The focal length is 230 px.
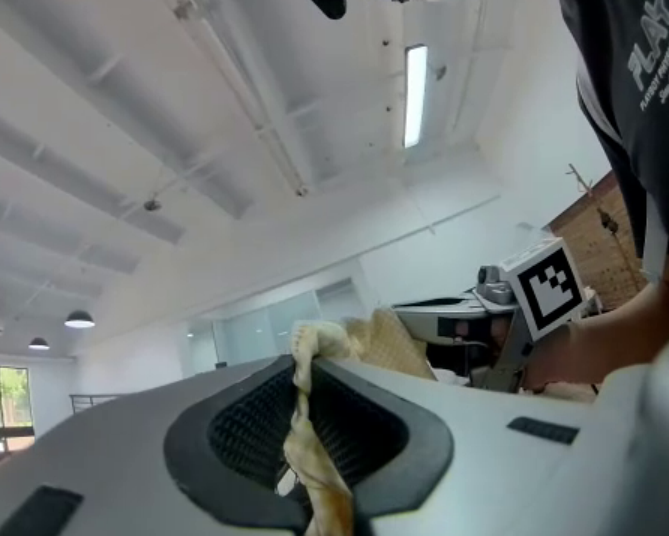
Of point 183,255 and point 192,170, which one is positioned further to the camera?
point 183,255

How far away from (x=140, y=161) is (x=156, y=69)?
1.243 meters

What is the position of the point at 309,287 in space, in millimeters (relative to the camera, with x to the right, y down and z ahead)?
(-560, 453, 5157)

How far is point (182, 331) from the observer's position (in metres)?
3.891

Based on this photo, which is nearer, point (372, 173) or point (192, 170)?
point (192, 170)

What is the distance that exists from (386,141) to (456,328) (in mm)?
3593

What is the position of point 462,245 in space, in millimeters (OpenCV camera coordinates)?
(1909, -301, 3203)

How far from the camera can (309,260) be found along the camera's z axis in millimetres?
3405

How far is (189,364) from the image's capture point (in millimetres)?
3832

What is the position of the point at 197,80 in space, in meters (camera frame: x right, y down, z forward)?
(-1.285, -1.826, 1.500)

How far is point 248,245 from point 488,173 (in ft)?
13.682

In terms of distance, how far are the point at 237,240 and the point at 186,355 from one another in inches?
102.10

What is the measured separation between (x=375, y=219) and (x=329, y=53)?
227.6 centimetres

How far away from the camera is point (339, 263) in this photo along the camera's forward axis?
341.7cm

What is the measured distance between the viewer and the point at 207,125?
2.009 metres

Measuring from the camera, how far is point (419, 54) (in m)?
1.425

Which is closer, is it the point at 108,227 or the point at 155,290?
the point at 108,227

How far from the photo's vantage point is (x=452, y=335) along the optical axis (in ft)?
0.654

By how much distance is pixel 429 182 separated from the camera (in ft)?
10.987

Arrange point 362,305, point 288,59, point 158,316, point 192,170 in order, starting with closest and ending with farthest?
point 288,59 < point 192,170 < point 158,316 < point 362,305

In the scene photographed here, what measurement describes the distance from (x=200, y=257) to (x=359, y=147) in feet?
10.840

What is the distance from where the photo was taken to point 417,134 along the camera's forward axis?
2420 millimetres

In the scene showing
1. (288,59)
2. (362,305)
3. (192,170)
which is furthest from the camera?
(362,305)
